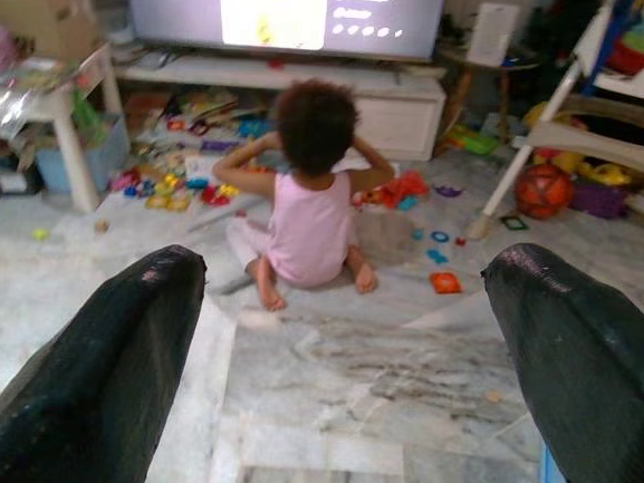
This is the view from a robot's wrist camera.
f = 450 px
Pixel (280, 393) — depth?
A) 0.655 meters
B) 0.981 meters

B) 0.981 meters

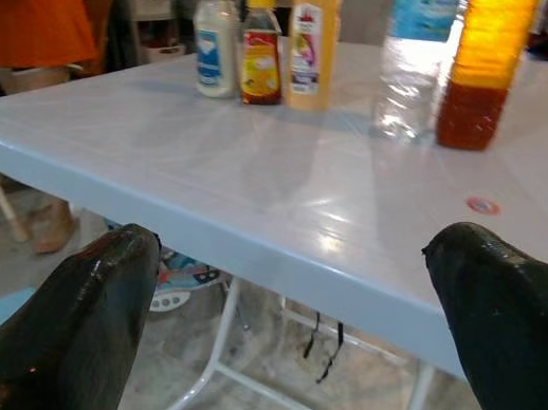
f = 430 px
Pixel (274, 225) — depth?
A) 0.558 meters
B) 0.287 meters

B) 0.287 meters

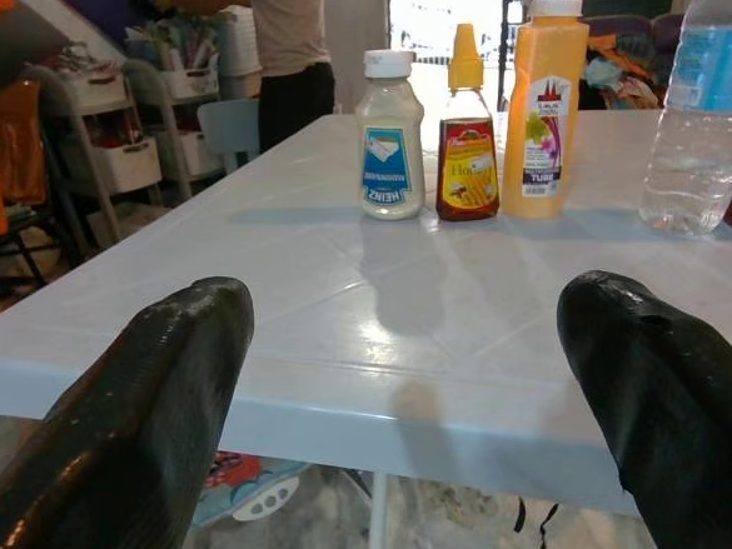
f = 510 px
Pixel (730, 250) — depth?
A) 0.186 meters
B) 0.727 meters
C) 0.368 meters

C) 0.368 meters

